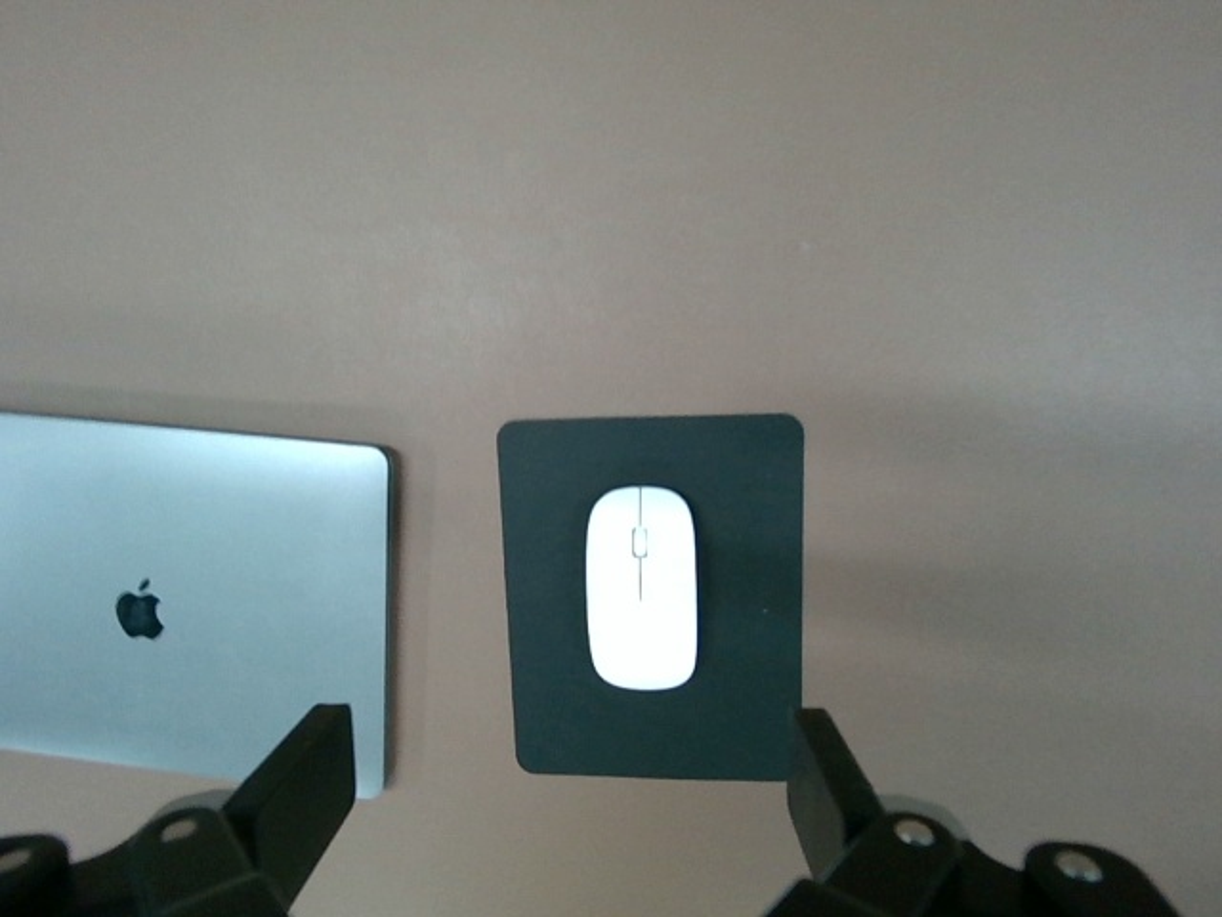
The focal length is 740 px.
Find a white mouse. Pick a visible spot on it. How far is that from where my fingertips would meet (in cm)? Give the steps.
Where the fingertips would meet: pixel (570, 746), depth ≈ 16.4 cm
White mouse: pixel (638, 533), depth ≈ 38.6 cm
Forward = object depth − fingertip depth = 38.6 − 16.4 = 22.2 cm
Right of the fingertips ≈ 2.2 cm
Down from the fingertips ≈ -2.7 cm
Straight-line distance = √(forward² + right² + down²) = √(22.2² + 2.2² + (-2.7)²) = 22.5 cm
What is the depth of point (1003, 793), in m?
0.41
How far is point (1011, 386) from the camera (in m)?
0.38
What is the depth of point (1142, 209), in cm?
35.6
